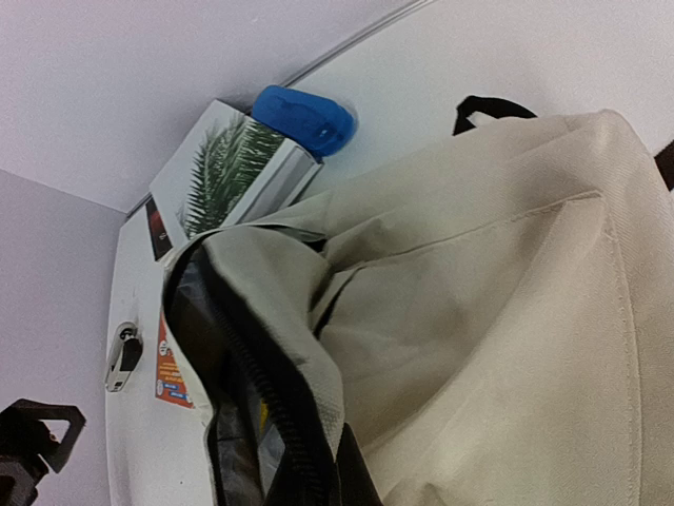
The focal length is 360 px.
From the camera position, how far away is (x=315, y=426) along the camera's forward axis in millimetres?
81

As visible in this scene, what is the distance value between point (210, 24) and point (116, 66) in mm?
162

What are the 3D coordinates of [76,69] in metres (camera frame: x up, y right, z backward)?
(0.275, -0.378, -0.402)

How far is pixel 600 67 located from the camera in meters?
0.199

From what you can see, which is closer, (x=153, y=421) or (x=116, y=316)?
(x=153, y=421)

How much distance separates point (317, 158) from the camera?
35.7cm

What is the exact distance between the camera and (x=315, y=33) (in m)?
0.416

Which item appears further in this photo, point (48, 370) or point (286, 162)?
point (48, 370)

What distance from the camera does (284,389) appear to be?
3.44 inches

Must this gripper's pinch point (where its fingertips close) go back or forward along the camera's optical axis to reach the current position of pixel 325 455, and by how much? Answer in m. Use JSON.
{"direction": "back", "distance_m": 0.020}

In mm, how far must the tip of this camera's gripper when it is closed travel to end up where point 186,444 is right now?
411

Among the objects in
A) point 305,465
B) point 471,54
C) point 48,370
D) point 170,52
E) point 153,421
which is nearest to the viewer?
point 305,465

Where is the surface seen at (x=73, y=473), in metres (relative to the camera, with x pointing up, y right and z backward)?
(-0.454, -0.529, -0.522)

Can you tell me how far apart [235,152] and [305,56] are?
184mm

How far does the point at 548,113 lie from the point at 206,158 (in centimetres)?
38.1

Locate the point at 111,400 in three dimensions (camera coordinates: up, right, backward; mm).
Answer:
(-299, -446, -609)

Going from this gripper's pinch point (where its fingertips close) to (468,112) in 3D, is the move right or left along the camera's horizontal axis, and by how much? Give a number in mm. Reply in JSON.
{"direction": "right", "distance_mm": 109}

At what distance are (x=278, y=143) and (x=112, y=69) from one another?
321 mm

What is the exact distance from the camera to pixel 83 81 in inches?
16.82

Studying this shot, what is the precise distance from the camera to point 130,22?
14.03 inches

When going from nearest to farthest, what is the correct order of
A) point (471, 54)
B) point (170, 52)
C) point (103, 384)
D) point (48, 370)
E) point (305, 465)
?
point (305, 465), point (471, 54), point (170, 52), point (48, 370), point (103, 384)

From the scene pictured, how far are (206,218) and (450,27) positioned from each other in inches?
12.71

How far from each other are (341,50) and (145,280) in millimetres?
493

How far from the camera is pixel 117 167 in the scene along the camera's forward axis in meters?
0.642

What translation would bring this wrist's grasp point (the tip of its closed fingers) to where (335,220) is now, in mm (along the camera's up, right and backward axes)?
(75, 2, -169)

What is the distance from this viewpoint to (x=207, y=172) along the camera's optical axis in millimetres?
414

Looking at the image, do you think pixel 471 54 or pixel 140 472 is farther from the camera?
pixel 140 472
